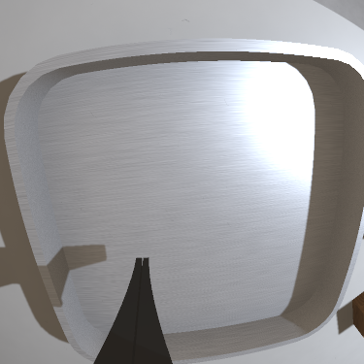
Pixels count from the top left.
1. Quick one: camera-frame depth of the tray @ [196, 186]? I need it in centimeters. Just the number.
19
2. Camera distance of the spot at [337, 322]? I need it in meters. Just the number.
0.28
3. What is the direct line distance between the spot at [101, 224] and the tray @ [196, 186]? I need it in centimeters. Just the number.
8
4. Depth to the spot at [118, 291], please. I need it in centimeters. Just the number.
21
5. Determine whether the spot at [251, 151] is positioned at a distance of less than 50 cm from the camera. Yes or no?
Yes.
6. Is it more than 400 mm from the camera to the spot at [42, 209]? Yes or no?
No.
